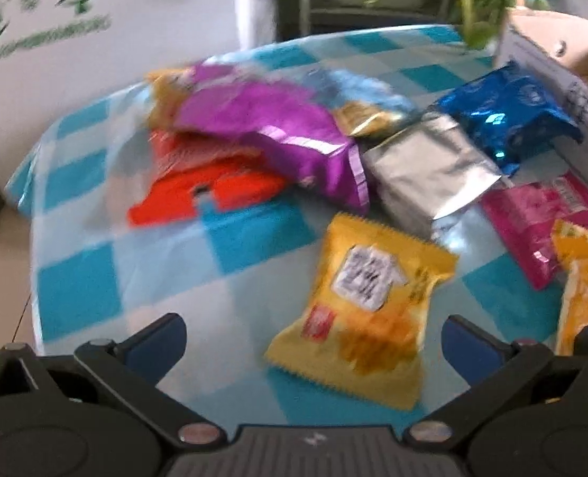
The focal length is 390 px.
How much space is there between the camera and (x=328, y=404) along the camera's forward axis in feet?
0.525

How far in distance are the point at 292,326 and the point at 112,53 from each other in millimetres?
397

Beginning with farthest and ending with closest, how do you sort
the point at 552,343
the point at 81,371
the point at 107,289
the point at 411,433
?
1. the point at 107,289
2. the point at 552,343
3. the point at 81,371
4. the point at 411,433

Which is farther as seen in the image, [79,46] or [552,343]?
[79,46]

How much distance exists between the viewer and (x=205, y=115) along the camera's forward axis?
16.6 centimetres

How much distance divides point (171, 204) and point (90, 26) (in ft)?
1.038

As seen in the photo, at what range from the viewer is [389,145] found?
204 millimetres

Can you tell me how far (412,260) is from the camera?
174 mm

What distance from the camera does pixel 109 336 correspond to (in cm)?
18.2

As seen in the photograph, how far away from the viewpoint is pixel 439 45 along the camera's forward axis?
41.0 centimetres

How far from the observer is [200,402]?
0.161 m

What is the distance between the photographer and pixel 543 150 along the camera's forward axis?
0.862 ft

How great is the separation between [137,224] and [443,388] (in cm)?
17.8

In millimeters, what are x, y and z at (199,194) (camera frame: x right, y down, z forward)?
(-51, -23, 206)

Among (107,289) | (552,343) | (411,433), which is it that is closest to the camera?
(411,433)

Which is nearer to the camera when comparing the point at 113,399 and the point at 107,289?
the point at 113,399

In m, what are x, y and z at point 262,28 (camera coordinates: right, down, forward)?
(-0.046, -0.285, 0.483)

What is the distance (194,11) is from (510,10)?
307 mm

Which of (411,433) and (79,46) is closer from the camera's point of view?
(411,433)

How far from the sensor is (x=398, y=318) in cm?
16.4

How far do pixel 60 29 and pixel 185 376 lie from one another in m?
0.426

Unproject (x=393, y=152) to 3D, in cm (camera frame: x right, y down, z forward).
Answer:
(5.3, -4.5, 20.2)

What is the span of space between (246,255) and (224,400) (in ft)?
0.258
